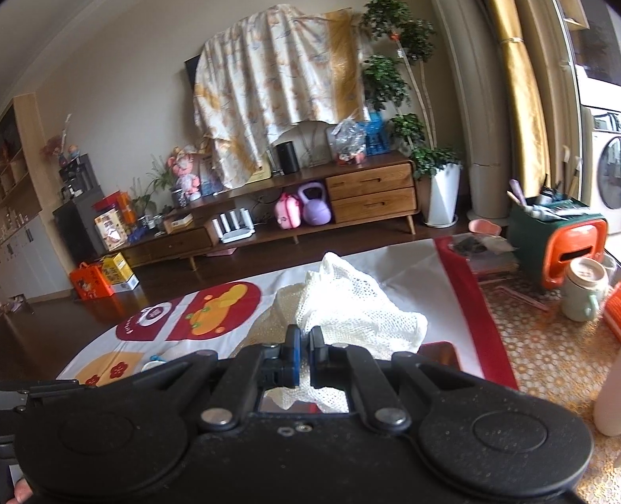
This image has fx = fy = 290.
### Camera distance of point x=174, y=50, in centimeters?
~163.4 centimeters

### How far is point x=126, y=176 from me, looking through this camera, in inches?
~84.1 inches

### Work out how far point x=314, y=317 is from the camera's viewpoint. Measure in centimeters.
~14.0 centimeters

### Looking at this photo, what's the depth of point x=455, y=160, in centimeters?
~156.1 centimeters

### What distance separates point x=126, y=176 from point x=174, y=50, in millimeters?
~1147 millimeters

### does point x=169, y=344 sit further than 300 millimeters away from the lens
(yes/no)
yes

